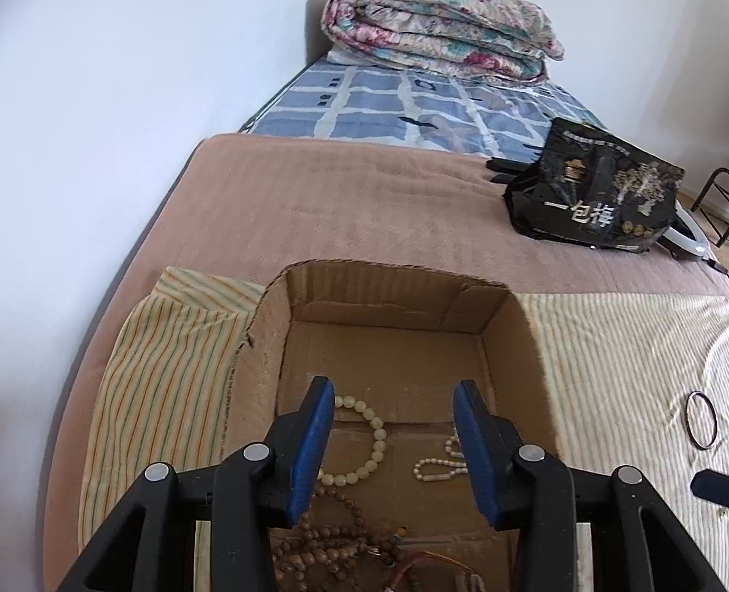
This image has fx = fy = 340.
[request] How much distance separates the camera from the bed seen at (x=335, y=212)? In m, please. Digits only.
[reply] 0.364
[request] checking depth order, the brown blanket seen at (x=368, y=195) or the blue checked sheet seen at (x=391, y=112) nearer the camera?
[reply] brown blanket
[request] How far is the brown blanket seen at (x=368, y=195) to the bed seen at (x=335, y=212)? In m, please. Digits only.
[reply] 0.052
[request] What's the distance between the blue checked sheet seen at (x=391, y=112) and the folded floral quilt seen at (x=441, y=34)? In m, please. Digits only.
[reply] 0.474
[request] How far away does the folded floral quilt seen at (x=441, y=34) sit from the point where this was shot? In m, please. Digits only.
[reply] 0.774
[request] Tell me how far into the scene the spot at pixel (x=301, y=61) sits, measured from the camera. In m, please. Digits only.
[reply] 0.819
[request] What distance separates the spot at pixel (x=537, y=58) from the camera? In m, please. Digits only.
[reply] 0.769
